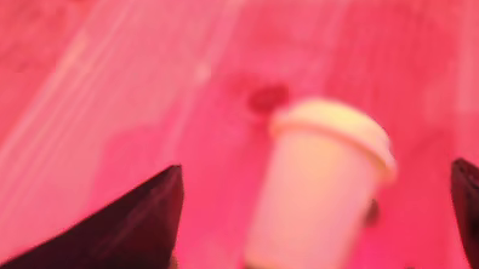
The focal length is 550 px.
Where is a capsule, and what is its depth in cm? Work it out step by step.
Location: (319, 199)
Opposite edges: (257, 199), (367, 222)
Size in pixels = sqrt((367 - 257)^2 + (222 - 199)^2) = 112 px
Real size ≈ 3.0 cm
Distance = focal length * real size / size in pixels = 550 * 3.0 / 112 = 14.7 cm
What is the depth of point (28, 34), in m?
0.198
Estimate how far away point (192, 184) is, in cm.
16.6
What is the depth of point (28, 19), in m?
0.203
